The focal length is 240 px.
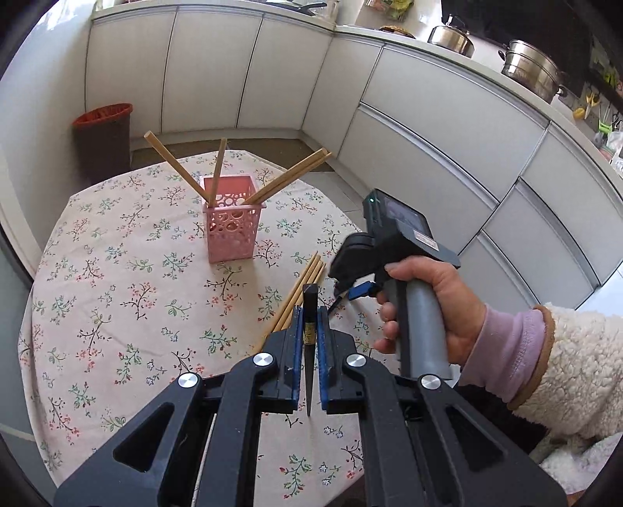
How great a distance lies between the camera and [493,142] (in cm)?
51.0

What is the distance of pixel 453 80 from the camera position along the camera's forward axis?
53.5 centimetres

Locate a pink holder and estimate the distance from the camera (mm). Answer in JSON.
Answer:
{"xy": [234, 223], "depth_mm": 281}

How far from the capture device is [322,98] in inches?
42.72

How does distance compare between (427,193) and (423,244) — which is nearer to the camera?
(423,244)

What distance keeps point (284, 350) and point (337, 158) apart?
1164 millimetres

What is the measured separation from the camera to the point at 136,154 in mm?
851

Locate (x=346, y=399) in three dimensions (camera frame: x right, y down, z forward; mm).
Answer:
(11, 45, 65)

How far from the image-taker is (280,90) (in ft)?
3.410

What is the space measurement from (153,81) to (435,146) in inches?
46.34

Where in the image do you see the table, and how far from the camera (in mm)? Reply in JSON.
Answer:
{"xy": [117, 281], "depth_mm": 247}

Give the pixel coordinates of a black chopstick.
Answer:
(309, 340)

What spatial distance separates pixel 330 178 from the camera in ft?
3.758

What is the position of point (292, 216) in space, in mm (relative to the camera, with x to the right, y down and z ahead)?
(-35, -71, 440)

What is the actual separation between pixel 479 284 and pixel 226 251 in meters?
0.771

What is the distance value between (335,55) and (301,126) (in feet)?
1.635

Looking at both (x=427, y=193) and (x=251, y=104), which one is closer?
(x=427, y=193)

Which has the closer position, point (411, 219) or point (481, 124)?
point (411, 219)

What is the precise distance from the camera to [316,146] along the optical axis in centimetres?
126.5

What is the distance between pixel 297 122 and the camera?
1.258m
